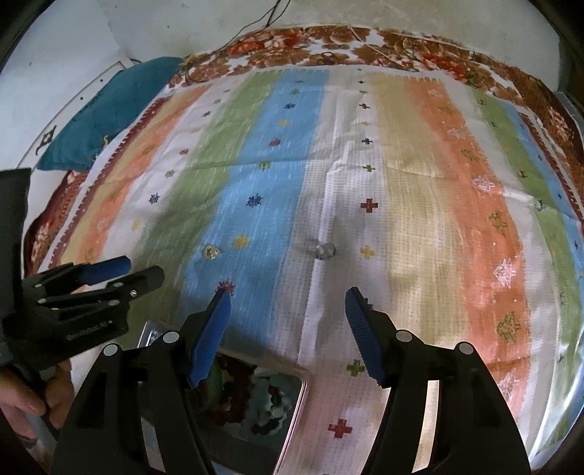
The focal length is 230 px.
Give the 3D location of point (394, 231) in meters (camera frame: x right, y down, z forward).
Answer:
(0.110, -0.008, 0.222)

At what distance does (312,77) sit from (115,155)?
574 mm

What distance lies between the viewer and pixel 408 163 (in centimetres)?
26.2

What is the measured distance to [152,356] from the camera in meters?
0.061

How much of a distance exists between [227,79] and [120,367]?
709mm

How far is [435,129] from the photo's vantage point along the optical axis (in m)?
0.298

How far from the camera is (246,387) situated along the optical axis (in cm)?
16.9

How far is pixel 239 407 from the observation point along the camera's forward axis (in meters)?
0.160

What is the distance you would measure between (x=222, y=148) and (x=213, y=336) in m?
0.340

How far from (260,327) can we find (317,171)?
7.81 inches

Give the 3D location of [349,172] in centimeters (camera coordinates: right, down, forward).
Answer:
(7.3, -8.4, 27.0)

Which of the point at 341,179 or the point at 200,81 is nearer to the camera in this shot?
the point at 341,179

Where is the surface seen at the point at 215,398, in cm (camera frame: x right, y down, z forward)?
(-7.4, 15.5, 16.8)

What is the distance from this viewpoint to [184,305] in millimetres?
224

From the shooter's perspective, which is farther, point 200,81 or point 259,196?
point 200,81

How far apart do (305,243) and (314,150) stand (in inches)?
5.78

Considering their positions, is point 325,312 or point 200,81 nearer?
point 325,312

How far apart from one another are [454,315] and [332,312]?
0.417 ft

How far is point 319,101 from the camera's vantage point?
0.371 meters

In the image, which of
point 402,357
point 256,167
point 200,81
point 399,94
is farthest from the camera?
point 200,81

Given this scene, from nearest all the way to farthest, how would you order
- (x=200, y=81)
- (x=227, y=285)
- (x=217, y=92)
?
(x=227, y=285) < (x=217, y=92) < (x=200, y=81)

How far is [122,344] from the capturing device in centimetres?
19.9

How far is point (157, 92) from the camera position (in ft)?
1.972
